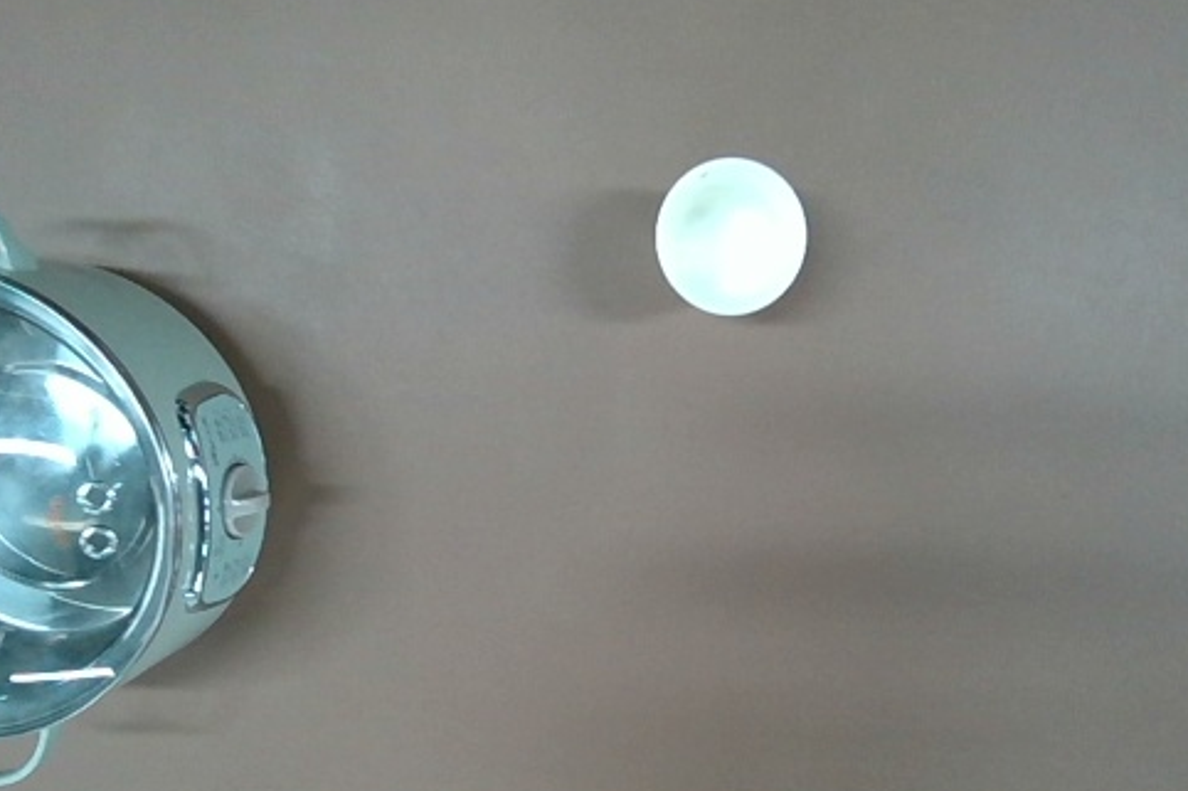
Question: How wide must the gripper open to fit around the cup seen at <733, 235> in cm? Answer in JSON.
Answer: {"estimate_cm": 7.9}

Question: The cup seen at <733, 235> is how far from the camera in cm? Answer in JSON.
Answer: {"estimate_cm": 54.1}

